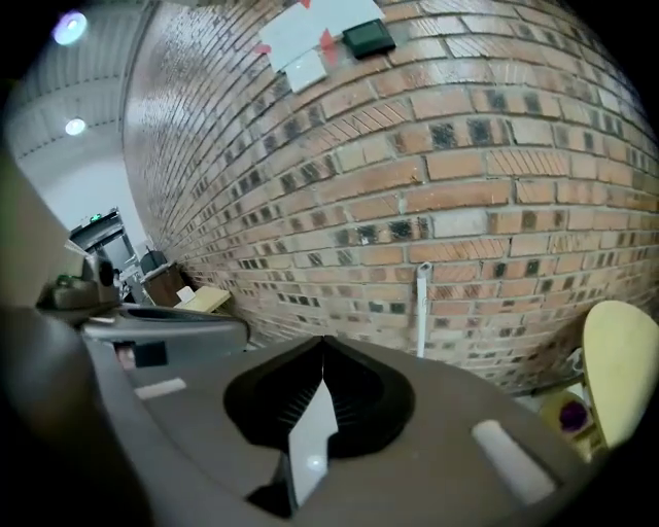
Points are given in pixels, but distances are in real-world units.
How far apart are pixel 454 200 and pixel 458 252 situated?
12.0 cm

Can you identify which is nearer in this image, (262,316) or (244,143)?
(244,143)

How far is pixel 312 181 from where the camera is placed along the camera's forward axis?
0.364 m

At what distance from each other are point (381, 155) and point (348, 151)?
7.2 centimetres

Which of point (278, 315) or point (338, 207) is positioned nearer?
point (338, 207)

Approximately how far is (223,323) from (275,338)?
1059mm

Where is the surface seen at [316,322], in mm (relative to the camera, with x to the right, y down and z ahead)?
(-58, 273, 655)

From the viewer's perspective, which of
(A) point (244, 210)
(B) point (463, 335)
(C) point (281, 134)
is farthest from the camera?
(A) point (244, 210)

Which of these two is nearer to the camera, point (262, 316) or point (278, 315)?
point (278, 315)

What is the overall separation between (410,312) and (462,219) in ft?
0.973

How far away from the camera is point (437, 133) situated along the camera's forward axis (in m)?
0.209

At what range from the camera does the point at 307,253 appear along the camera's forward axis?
48.9 cm

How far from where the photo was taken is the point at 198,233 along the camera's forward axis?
788mm

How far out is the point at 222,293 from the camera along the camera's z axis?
0.956 m

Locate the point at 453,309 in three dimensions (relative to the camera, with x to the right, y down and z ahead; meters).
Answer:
(0.349, 0.137, 0.361)

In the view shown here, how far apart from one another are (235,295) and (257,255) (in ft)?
1.762

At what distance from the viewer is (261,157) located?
0.383m

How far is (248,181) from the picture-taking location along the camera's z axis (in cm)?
44.4

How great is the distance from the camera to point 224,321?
0.090 meters

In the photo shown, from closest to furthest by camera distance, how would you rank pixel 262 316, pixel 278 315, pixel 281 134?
1. pixel 281 134
2. pixel 278 315
3. pixel 262 316

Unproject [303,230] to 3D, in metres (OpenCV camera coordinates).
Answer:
(-0.078, -0.091, 0.450)

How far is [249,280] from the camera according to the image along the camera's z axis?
0.739 metres

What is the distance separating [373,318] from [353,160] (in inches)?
18.62
